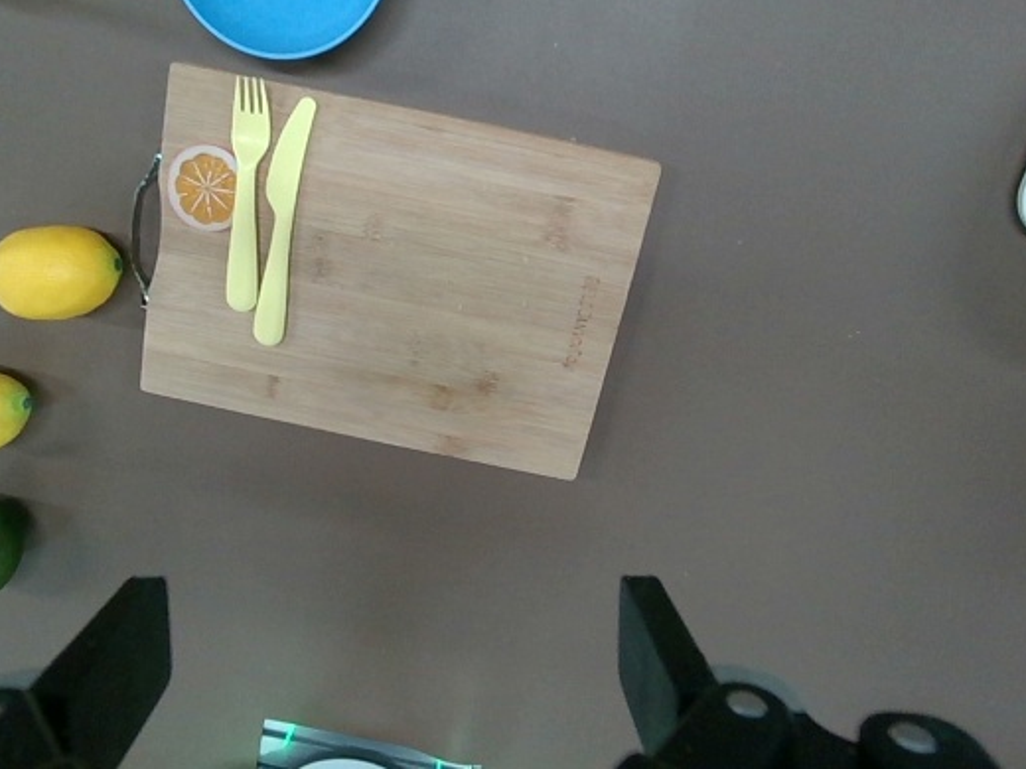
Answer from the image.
So the gripper opens to 6.4 centimeters. Is the orange at column 198, row 178 narrow enough for it? (yes/no)
yes
Should the orange at column 198, row 178 be slid right or left to be centred horizontally, assuming the camera doesn't move?
right
